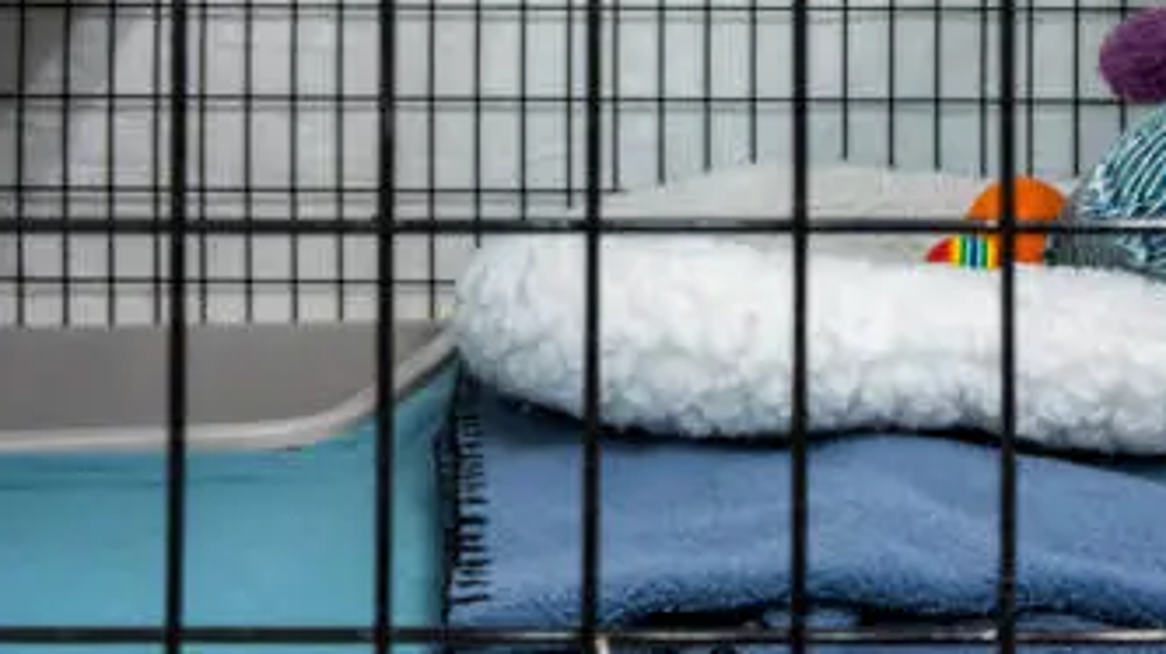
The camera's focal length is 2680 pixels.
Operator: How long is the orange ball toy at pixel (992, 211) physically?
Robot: 0.08 meters.
